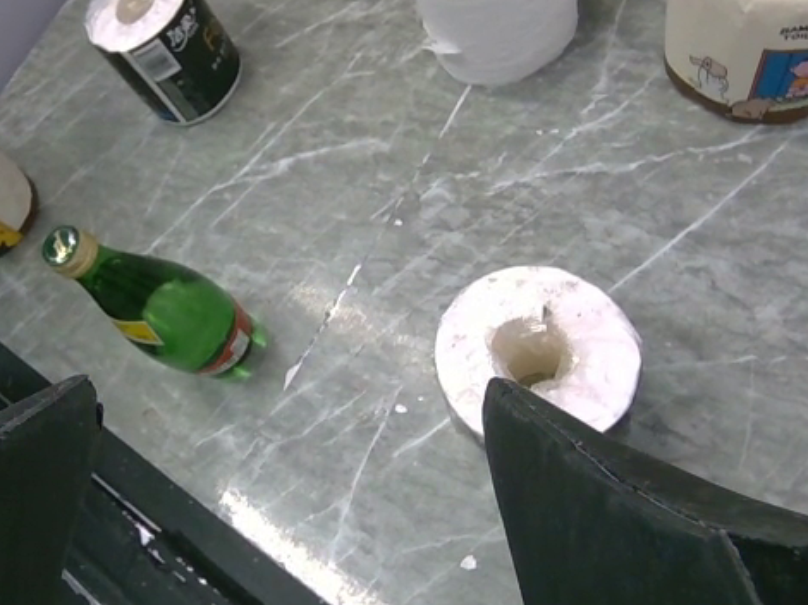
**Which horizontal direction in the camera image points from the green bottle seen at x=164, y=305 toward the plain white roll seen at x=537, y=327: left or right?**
Right

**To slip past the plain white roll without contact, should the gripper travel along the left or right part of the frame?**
Left

